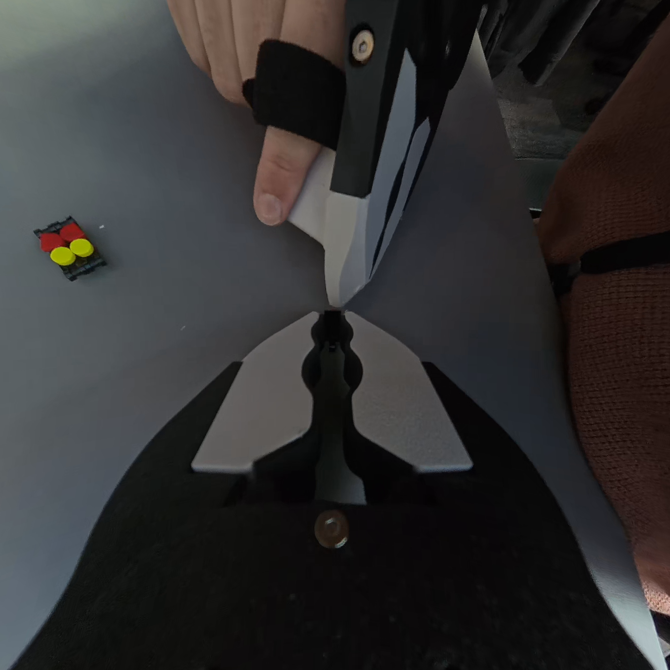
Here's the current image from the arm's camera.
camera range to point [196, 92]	7 inches
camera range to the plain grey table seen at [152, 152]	6 inches
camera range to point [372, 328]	4 inches
